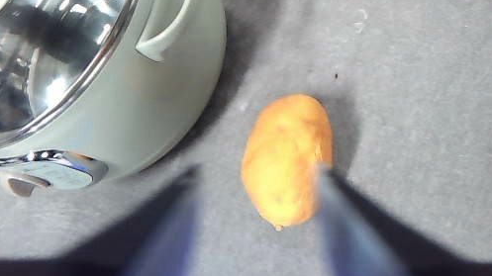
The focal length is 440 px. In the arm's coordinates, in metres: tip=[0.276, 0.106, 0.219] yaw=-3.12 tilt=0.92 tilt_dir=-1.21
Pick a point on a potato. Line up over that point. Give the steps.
Potato: at (286, 160)
Going straight down, the gripper lands at: (381, 258)
Error right in the picture ≈ -0.044 m
Error up in the picture ≈ 0.055 m
Picture right, in the arm's axes = (cos(yaw), sin(yaw)) = (cos(-3.12), sin(-3.12)) = (-1.000, -0.022)
Picture up, in the arm's axes = (-sin(yaw), cos(yaw)) = (0.022, -1.000)
Move = error right * picture right + error up * picture up = -0.044 * (-1.000, -0.022) + 0.055 * (0.022, -1.000) = (0.045, -0.054) m
Target = tip + move = (0.276, 0.106) + (0.045, -0.054) = (0.321, 0.052) m
Distance to move = sqrt(0.045^2 + (-0.054)^2) = 0.070 m
Lined up already (within 0.02 m)? 0.070 >= 0.02, so no
